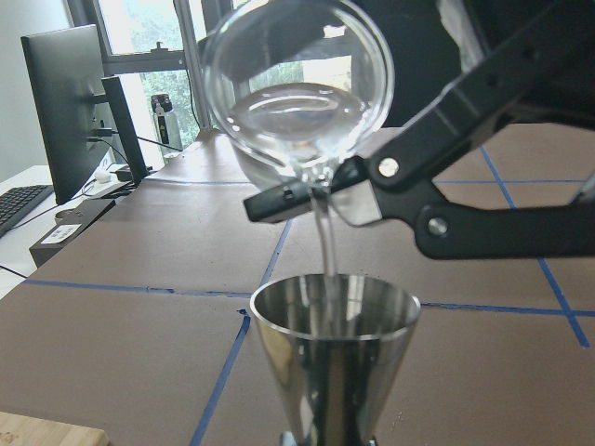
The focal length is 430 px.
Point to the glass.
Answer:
(297,89)

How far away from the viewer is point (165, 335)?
55.9cm

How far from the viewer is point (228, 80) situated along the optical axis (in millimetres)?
139

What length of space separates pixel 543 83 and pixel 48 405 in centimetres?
54.9

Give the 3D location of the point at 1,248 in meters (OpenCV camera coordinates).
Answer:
(-0.707, 0.055, 1.026)

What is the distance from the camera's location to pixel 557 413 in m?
0.412

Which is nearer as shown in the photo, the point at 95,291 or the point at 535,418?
the point at 535,418

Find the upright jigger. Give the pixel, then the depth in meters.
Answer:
(336, 358), 0.150 meters

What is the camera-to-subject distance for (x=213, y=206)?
89.4 centimetres

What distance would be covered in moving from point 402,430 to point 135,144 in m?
0.954

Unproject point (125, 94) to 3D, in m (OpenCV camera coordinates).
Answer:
(-0.424, -0.322, 1.060)

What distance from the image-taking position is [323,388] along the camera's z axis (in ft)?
0.513

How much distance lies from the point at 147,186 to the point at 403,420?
0.808 m

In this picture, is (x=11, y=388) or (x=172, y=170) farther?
(x=172, y=170)

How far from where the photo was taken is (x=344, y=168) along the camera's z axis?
0.132 metres

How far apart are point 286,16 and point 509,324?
1.654ft

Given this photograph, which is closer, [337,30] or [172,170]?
[337,30]

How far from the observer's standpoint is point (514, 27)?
0.381ft

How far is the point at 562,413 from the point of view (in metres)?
0.411
